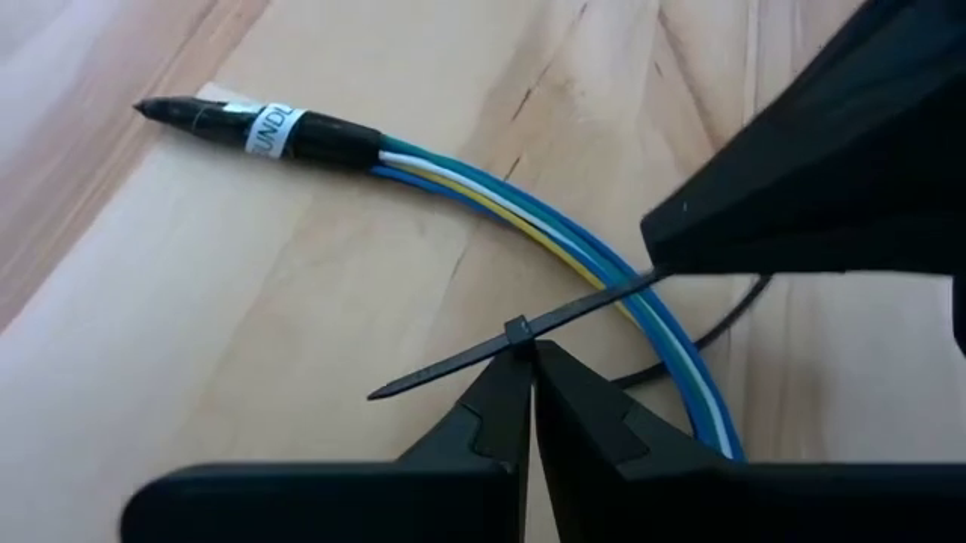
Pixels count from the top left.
Relative to the camera, the white label at pixel column 276, row 119 sits at a depth of 14.5 cm.
Measured across, the white label at pixel column 276, row 119 comes to 1.1 cm.
The length of the white label at pixel column 276, row 119 is about 1.7 cm.
